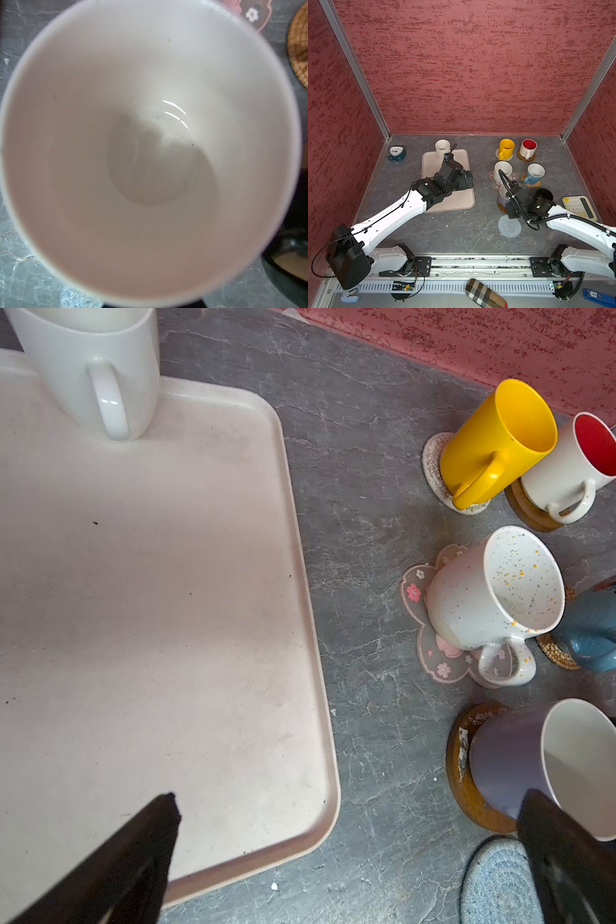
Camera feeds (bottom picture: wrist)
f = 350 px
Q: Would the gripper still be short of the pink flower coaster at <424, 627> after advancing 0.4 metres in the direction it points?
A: No.
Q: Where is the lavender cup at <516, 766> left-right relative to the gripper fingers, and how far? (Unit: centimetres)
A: 13.0 centimetres to the right.
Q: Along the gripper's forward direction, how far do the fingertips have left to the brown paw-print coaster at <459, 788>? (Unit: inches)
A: 5.9 inches.
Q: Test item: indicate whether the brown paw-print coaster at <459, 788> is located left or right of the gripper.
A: Right.
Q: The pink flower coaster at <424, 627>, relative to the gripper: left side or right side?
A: Right.
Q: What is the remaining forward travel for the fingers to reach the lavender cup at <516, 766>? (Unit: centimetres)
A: 12.5 centimetres.
